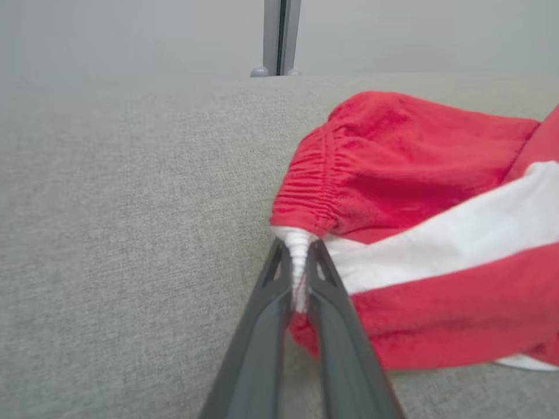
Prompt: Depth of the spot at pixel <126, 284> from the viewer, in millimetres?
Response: 131 millimetres

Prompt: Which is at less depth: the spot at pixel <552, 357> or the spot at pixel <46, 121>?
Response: the spot at pixel <552, 357>

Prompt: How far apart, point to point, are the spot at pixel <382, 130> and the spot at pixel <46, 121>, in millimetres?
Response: 236 millimetres

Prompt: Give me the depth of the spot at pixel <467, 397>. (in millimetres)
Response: 105 millimetres

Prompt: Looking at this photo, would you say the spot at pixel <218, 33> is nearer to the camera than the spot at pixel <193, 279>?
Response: no

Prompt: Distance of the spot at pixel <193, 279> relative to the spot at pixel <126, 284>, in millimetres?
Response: 29 millimetres

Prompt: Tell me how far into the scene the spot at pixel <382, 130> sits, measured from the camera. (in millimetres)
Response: 139 millimetres

